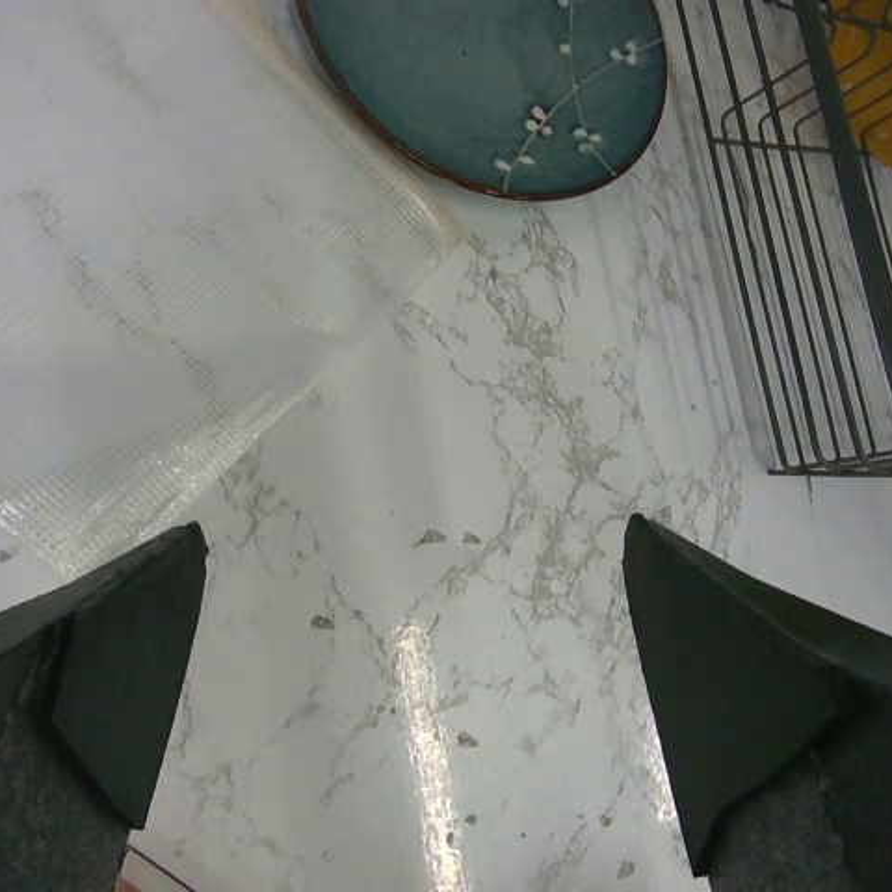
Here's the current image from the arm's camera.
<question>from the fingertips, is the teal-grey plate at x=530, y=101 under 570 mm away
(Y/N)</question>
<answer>Y</answer>
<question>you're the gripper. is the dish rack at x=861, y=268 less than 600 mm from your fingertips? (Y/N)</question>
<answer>Y</answer>
